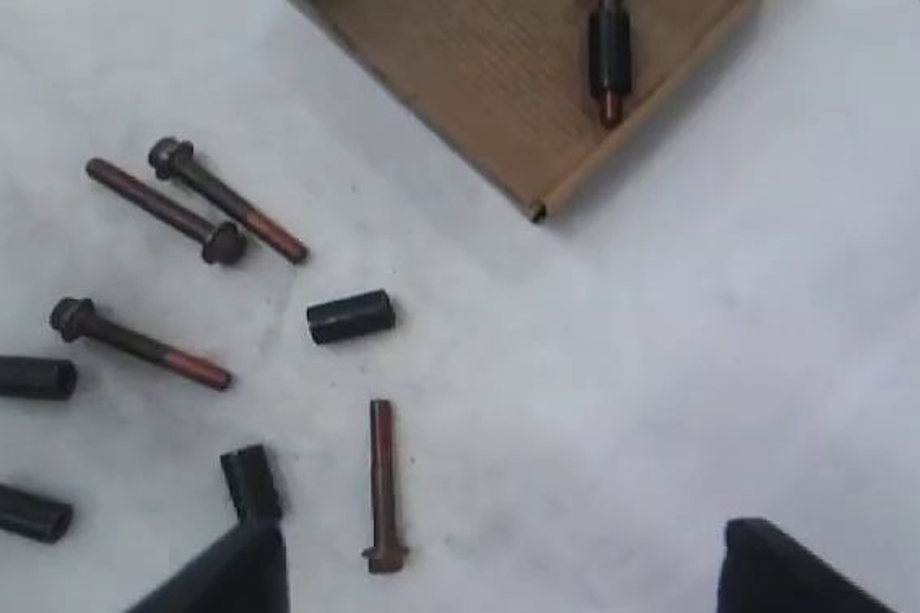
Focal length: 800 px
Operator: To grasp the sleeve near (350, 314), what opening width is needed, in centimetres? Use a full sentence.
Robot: Measured across, the sleeve near (350, 314) comes to 1.7 centimetres.
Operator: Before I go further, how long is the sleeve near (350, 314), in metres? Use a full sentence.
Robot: The longest measurement of the sleeve near (350, 314) is around 0.036 metres.
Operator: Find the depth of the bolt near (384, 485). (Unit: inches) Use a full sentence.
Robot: The bolt near (384, 485) lies at roughly 13.2 inches from the camera.
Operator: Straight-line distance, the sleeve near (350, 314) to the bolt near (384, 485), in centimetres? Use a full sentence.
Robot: As the crow flies, the sleeve near (350, 314) to the bolt near (384, 485) is 7.3 centimetres.
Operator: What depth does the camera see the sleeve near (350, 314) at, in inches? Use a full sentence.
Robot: The sleeve near (350, 314) lies at roughly 13.1 inches from the camera.
